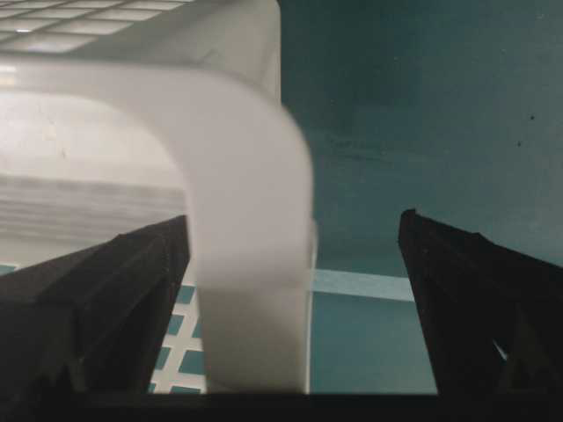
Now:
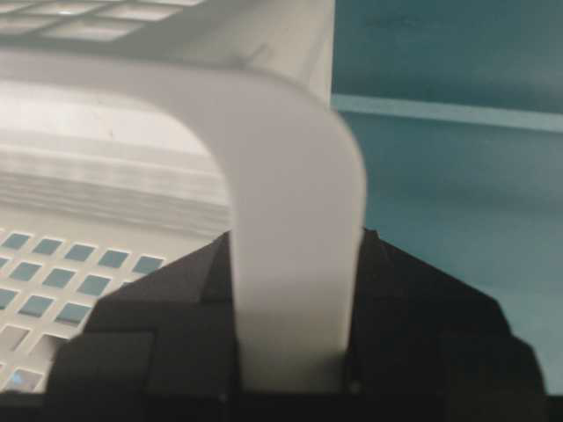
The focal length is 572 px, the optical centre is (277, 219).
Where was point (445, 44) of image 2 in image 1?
[433, 194]
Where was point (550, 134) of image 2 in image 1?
out of view
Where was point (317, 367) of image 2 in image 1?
out of view
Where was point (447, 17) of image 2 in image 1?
[434, 150]
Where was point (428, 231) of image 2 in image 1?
out of view
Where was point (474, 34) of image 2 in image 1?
[485, 178]
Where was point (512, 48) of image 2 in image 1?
[555, 201]
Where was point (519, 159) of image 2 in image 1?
out of view
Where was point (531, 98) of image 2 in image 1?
out of view
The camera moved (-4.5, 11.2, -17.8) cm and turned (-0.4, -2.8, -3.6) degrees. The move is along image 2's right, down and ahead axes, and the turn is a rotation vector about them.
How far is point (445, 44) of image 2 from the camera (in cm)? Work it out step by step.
Same point in image 1: (433, 194)
Lens distortion: small
Without the rotation = (433, 194) rotated by (0.4, 2.8, 3.6) degrees = (465, 200)
Disparity in y = 200 - 44 = 156 px
Pixels from centre = 200 - 219 = -19 px
Depth = (focal length × move down - pixels from centre × move ahead) / disparity = (572 × 11.2 - (-19) × (-17.8)) / 156 = (6406.4 - 338.2) / 156 = 6068.2 / 156 = 38.9 cm
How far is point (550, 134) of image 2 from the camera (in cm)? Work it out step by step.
Same point in image 1: out of view, so can't triangulate
Estimated depth ≈ 40.5 cm
